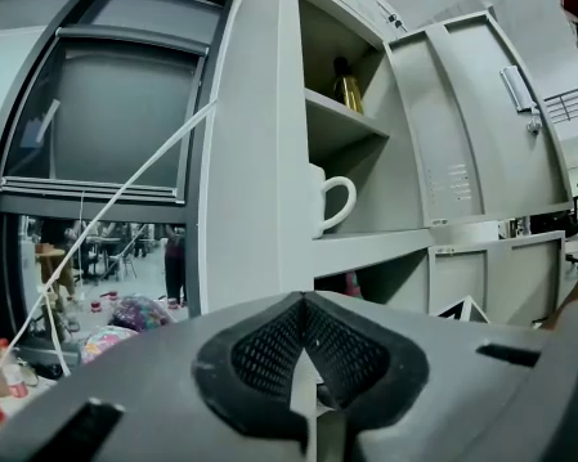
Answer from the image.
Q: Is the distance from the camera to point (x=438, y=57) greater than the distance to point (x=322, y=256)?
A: yep
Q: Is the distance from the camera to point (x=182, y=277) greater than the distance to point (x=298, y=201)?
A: yep
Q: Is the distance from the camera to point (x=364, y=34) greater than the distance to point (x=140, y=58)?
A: nope
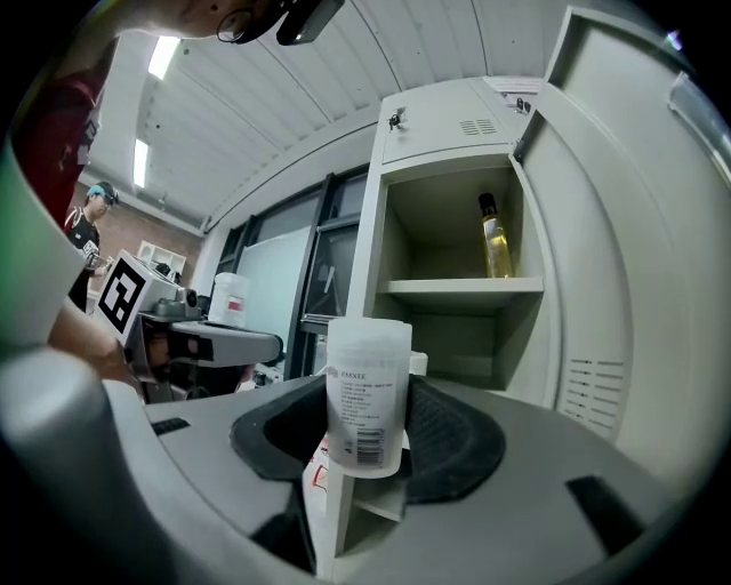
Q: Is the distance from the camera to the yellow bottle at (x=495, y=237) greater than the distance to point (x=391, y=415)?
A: yep
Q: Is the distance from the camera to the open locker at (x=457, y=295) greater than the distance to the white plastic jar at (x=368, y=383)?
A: yep
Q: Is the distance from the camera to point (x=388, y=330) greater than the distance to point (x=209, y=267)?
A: nope
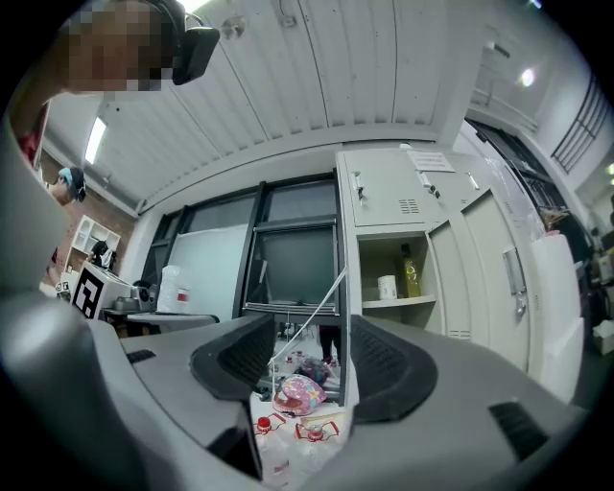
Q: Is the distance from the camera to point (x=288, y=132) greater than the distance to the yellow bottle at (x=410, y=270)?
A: yep
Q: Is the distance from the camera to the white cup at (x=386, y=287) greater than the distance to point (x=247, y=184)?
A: nope
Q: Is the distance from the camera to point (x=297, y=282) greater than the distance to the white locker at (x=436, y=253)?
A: yep
